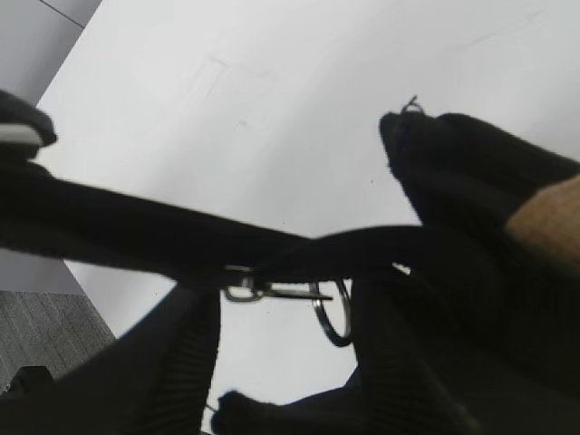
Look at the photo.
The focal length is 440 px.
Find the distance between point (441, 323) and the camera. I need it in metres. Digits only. 0.087
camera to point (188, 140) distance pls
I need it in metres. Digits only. 0.410
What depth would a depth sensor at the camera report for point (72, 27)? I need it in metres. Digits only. 0.610
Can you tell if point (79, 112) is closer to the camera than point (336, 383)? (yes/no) No.
